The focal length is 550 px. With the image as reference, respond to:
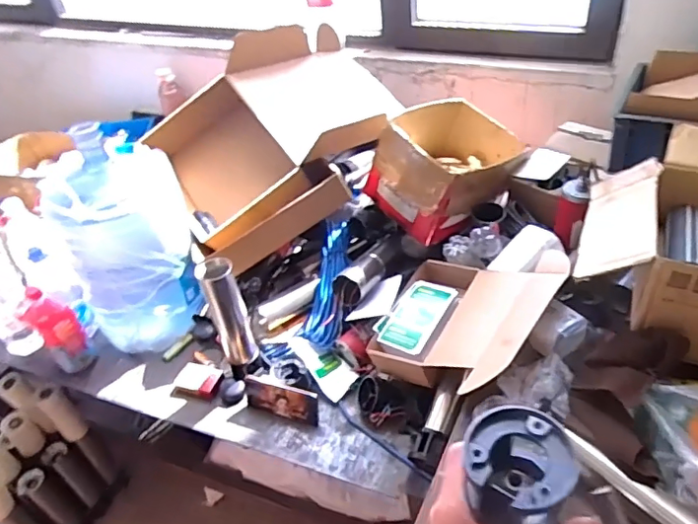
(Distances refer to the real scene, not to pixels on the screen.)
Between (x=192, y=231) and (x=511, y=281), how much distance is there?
2.371 feet

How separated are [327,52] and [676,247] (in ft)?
3.548

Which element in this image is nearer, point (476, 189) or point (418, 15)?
point (476, 189)

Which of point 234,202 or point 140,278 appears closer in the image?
point 140,278

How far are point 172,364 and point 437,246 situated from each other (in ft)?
2.204

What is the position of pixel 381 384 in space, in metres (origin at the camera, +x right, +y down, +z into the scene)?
(0.064, 0.237, 1.061)

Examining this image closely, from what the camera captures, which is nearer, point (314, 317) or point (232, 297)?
point (232, 297)

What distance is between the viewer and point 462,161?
58.57 inches

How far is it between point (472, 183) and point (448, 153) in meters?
0.288

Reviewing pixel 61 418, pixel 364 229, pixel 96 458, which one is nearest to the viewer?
pixel 364 229

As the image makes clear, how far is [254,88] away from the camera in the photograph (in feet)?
4.655

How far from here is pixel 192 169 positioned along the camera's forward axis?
4.826ft

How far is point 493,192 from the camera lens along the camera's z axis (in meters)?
1.280

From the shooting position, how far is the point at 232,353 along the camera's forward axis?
1176 millimetres

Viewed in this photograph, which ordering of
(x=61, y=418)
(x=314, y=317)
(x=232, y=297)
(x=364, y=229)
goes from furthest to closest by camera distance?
(x=61, y=418) → (x=364, y=229) → (x=314, y=317) → (x=232, y=297)

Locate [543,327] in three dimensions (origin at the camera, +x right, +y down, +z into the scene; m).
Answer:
(0.342, 0.114, 0.937)

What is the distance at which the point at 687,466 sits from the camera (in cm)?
71.8

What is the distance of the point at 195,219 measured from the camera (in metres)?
1.324

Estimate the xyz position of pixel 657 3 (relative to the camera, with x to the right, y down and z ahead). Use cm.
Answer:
(76.3, -64.0, 130.5)

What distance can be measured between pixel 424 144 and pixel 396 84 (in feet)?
1.331

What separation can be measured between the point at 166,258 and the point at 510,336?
0.757 metres

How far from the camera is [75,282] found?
1.359 metres

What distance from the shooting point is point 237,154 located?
5.003ft
